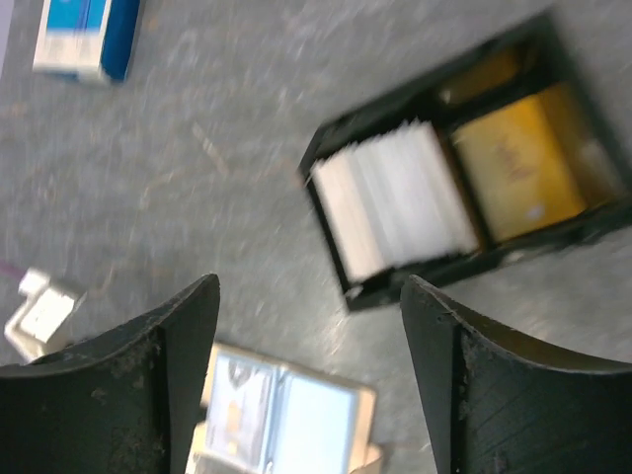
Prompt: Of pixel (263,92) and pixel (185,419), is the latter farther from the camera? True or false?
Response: False.

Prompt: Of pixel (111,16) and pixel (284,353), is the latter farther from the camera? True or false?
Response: False.

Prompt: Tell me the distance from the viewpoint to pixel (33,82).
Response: 49 centimetres.

